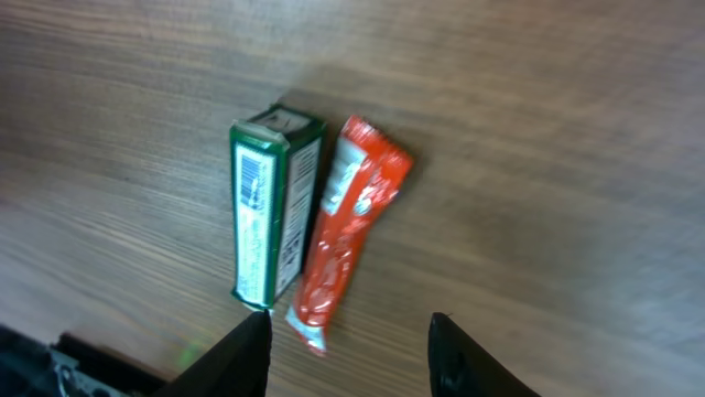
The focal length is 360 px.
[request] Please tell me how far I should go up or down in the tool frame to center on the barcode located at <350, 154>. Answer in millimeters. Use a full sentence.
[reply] The up/down offset of the barcode located at <350, 154> from the tool axis, in the gripper's own frame, is 25 millimeters up.
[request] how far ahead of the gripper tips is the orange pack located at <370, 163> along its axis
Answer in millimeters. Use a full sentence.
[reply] Depth-wise, along the approach, the orange pack located at <370, 163> lies in front of the fingers by 68 millimeters.
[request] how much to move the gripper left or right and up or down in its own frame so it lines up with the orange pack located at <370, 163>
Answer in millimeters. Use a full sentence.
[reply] In the gripper's own frame, pointing the fingers straight at the orange pack located at <370, 163> calls for a shift of 8 millimeters to the right and 22 millimeters up.
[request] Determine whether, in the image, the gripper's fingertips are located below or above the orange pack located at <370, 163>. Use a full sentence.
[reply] The gripper's fingertips appear below the orange pack located at <370, 163> in the image.
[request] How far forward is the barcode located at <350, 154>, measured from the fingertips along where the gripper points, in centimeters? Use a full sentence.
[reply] Only counting the approach direction, the barcode located at <350, 154> is forward of the fingertip plane by 7.3 centimeters.
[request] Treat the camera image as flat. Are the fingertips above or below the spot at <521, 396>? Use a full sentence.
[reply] The fingertips appear above the spot at <521, 396> in the camera image.
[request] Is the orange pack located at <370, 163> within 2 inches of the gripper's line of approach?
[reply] yes
